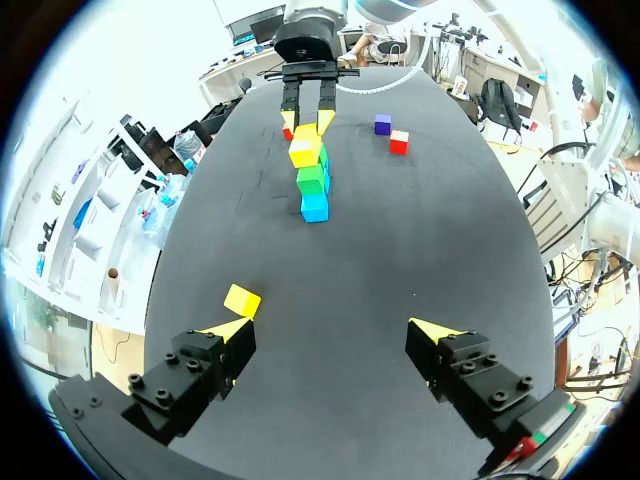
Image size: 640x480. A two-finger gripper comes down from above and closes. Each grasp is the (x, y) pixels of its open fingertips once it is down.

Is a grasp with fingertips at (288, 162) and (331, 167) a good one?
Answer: Yes

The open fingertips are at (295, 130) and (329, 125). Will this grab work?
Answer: No

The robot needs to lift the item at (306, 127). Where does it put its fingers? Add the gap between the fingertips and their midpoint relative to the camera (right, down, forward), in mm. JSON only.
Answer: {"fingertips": [[288, 167], [328, 162]], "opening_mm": 55, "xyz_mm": [-29, -107, 266]}

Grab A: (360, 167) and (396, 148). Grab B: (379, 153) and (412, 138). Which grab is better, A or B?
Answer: B

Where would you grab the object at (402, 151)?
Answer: [[384, 144], [412, 148]]

